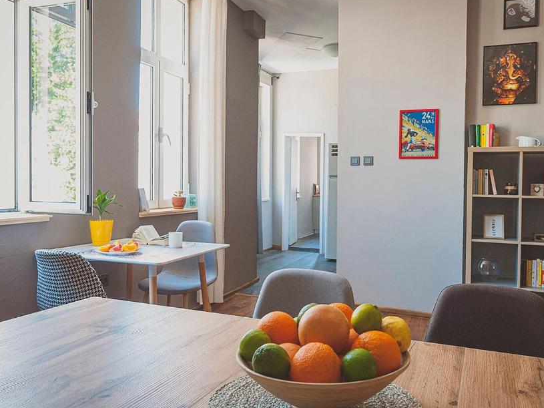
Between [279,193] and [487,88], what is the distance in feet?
15.2

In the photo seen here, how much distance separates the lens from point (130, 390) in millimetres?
918

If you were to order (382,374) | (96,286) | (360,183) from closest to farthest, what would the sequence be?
(382,374) → (96,286) → (360,183)

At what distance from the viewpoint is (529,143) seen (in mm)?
3407

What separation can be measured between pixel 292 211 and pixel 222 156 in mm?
4299

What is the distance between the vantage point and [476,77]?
3812 mm

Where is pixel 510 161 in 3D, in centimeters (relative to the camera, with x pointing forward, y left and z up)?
(367, -194, 35)

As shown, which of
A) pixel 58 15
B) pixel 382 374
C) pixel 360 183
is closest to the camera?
pixel 382 374

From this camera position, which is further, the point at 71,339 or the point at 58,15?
the point at 58,15

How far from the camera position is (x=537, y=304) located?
1347mm

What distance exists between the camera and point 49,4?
9.26ft

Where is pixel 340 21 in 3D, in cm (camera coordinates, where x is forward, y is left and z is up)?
(413, -62, 164)

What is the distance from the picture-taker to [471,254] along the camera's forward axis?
357 centimetres

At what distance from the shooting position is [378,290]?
4.06m

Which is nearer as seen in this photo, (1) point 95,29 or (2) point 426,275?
(1) point 95,29

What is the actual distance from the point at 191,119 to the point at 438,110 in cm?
229

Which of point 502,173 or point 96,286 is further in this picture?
point 502,173

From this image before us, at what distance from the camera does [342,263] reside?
4.18m

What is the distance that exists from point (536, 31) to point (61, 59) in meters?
3.48

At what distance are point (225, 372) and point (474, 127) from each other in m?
3.28

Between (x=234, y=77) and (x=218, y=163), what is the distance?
110 centimetres

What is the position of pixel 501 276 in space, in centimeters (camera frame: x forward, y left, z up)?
(372, -189, -60)

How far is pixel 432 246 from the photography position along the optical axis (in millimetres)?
3851
